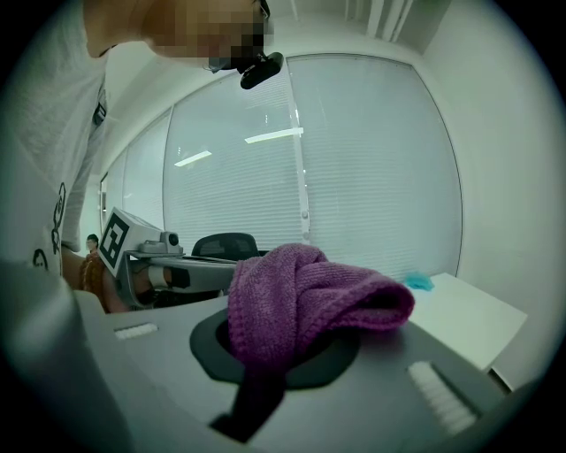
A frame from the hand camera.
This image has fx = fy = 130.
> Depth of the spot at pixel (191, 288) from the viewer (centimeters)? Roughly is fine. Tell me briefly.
Roughly 11 centimeters.
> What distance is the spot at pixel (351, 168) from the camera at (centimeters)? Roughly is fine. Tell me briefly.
63 centimeters, roughly.
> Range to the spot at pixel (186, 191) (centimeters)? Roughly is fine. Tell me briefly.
85 centimeters, roughly.
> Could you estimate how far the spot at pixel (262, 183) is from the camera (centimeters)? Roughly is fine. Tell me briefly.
Approximately 73 centimeters.
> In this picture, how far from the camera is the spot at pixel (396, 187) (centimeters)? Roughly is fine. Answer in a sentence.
The spot at pixel (396, 187) sits about 57 centimeters away.
